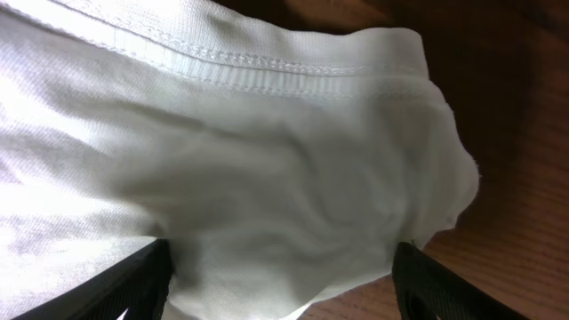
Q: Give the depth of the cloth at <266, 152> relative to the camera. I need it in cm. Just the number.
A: 9.5
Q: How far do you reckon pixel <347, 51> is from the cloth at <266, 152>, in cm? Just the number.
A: 4.1
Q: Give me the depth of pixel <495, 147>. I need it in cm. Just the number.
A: 10.4
